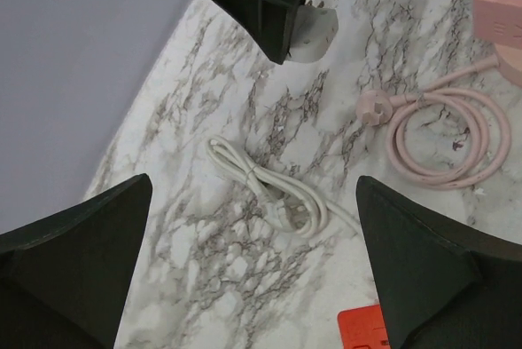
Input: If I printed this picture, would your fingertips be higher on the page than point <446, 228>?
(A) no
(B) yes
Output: (B)
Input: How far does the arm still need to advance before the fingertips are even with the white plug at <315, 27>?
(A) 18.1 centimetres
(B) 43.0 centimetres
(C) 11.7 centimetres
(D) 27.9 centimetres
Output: (A)
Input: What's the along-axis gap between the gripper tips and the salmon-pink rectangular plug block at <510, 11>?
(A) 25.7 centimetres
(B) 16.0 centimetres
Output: (B)
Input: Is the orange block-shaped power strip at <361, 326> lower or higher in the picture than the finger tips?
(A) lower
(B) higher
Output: (A)
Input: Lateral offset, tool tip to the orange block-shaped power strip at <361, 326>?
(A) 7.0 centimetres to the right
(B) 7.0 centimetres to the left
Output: (A)
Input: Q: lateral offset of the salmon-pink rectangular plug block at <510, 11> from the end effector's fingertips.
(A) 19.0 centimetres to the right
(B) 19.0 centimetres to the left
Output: (A)
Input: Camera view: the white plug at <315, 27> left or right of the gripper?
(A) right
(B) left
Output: (A)
